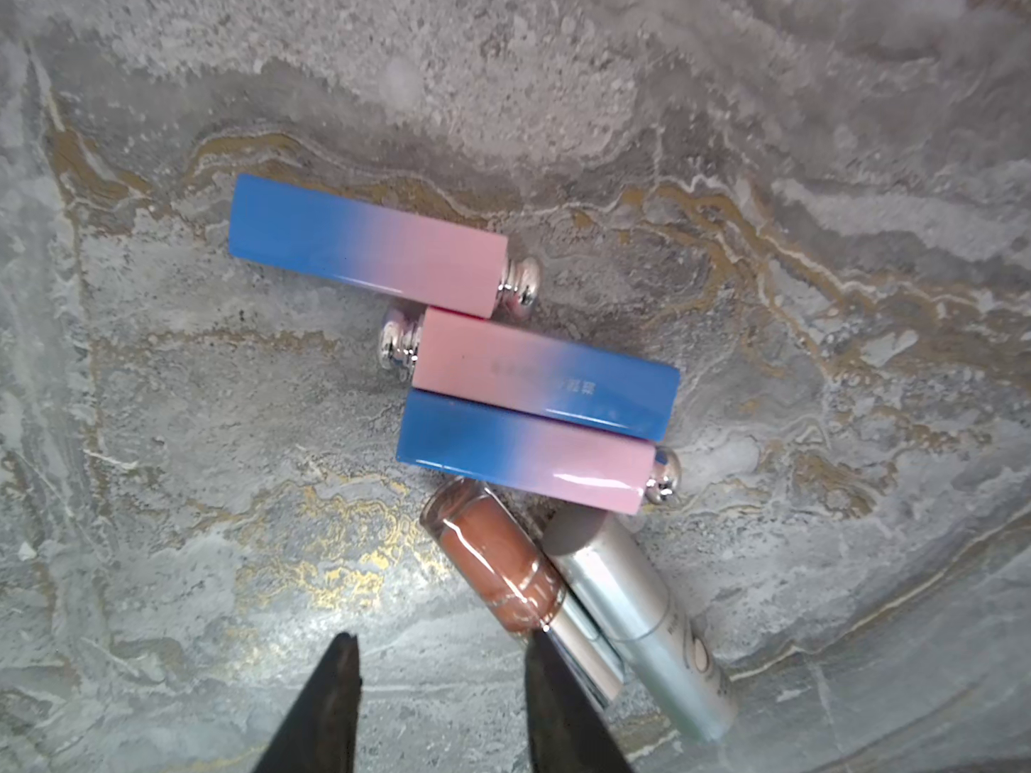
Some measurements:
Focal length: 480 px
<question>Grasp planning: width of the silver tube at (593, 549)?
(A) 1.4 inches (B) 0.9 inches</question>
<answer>B</answer>
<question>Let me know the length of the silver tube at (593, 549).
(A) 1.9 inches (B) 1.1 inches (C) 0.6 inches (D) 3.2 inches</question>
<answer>D</answer>
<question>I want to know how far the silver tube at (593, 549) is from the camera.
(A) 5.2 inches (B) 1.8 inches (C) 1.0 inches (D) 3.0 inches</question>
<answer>A</answer>
